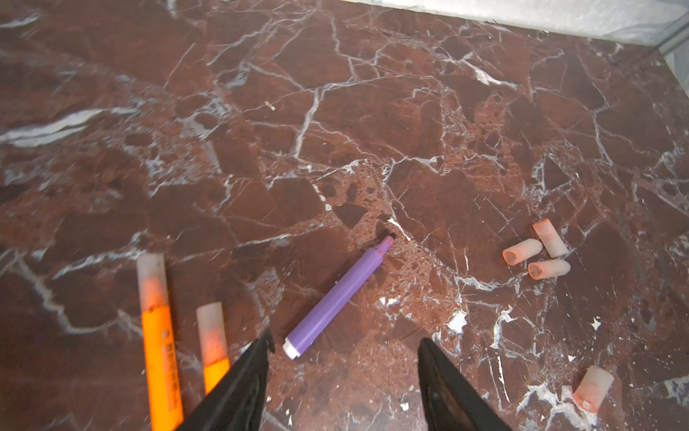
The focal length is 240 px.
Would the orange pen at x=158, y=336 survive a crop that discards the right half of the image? Yes.
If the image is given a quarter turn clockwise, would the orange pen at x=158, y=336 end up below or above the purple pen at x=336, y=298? Above.
